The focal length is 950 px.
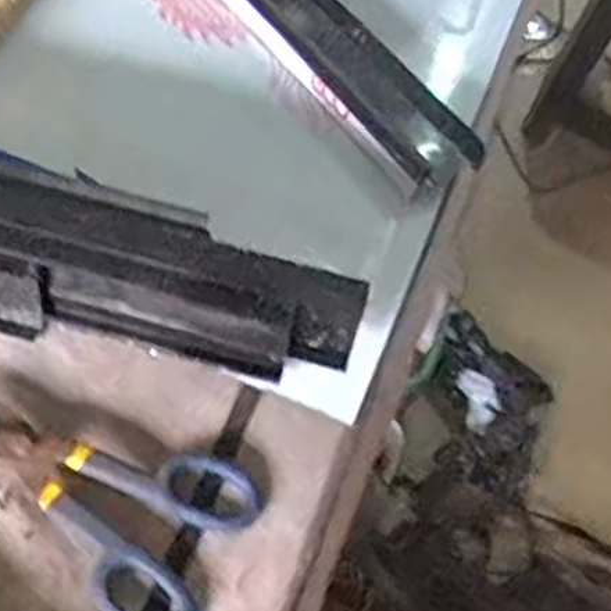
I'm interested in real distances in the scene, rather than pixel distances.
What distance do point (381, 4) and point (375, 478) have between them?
0.756 meters

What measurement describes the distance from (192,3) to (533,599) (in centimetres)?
96.0

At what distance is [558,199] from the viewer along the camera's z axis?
1826 millimetres

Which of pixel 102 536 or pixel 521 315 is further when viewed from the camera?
pixel 521 315

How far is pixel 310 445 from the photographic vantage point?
0.606 metres

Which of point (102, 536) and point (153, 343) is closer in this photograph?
point (102, 536)

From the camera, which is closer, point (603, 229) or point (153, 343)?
point (153, 343)

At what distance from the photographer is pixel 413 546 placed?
136.8 centimetres

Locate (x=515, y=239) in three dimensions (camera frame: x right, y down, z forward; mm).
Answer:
(374, -119, 1718)

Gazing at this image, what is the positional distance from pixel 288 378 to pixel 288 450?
0.046 meters

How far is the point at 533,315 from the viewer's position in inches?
67.54

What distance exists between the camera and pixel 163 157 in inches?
28.88

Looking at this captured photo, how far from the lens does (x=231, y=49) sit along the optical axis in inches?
31.31

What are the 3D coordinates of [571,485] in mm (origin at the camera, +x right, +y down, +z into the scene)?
(410, 277, 1524)

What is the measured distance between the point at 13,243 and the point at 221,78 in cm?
28.7

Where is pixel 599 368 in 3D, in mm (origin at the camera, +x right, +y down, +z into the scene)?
(473, 100, 1580)

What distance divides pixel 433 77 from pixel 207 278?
404 millimetres

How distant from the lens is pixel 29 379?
60.1cm

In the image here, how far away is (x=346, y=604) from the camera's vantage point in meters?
1.243

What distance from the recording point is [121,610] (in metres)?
0.526

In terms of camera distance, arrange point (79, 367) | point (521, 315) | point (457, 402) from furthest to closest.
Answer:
point (521, 315) > point (457, 402) > point (79, 367)

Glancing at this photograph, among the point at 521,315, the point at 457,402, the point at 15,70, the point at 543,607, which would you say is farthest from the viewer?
the point at 521,315

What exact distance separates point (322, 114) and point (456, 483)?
843 mm
